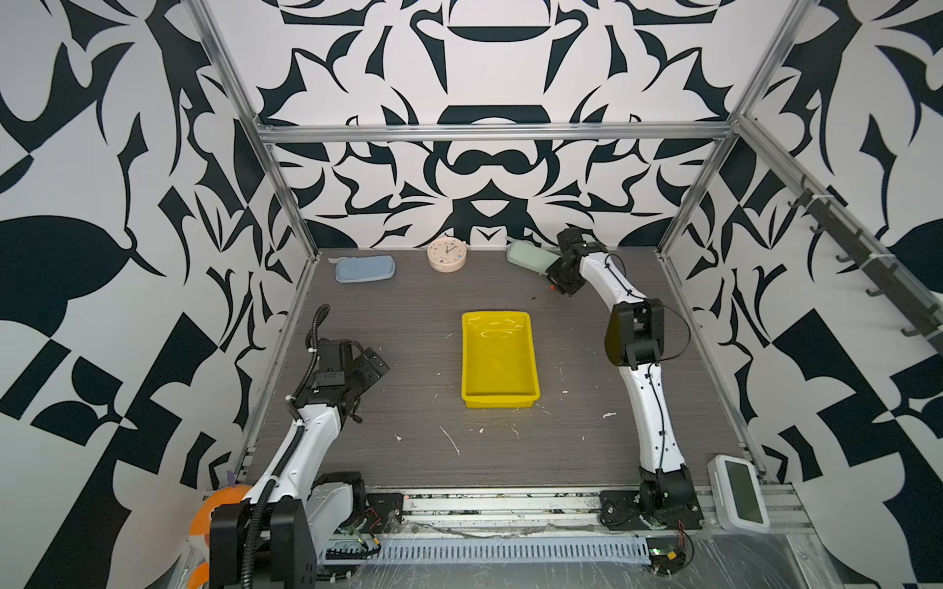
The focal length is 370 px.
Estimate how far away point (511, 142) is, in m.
0.994
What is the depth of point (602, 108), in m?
0.926
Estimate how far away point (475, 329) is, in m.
1.032
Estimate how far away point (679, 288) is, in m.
1.198
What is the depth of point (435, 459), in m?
0.830
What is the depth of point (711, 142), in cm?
99.2
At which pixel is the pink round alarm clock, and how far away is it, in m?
(446, 254), 1.184 m
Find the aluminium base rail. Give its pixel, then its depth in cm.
(786, 511), 76.6 cm
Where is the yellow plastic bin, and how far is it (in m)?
(500, 369), 0.959 m
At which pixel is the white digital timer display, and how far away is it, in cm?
(738, 497), 73.0 cm
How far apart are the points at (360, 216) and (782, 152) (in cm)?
109.5
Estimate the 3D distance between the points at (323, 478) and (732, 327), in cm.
101.7
